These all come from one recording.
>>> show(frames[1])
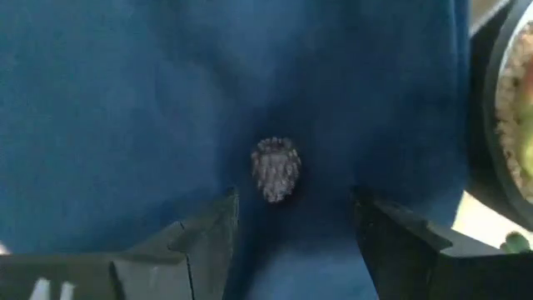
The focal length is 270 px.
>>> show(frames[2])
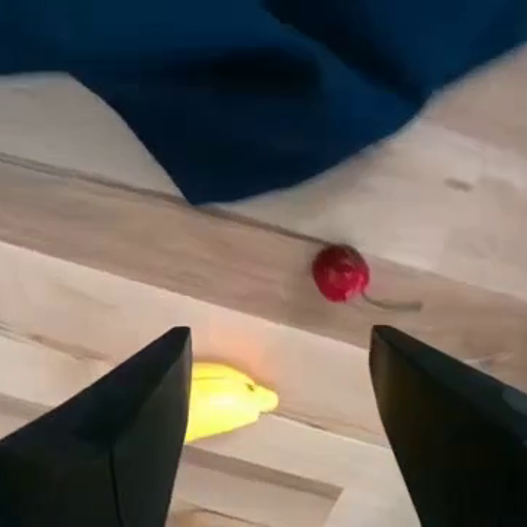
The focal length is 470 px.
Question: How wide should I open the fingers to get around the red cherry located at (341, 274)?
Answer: 23 millimeters

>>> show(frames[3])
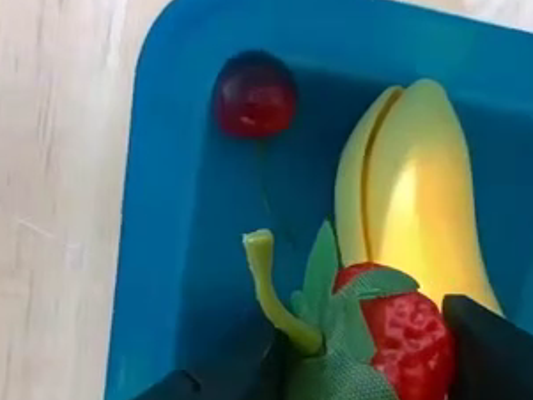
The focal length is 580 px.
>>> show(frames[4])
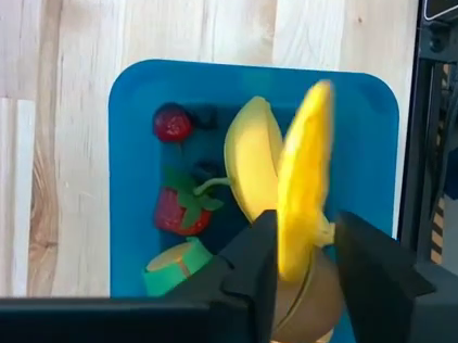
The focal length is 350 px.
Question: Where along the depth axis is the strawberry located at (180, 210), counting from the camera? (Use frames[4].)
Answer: 183 millimeters

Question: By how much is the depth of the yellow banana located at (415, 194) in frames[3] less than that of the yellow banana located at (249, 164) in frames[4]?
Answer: 49 millimeters

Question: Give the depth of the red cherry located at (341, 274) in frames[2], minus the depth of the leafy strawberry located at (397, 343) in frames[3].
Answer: 98 millimeters

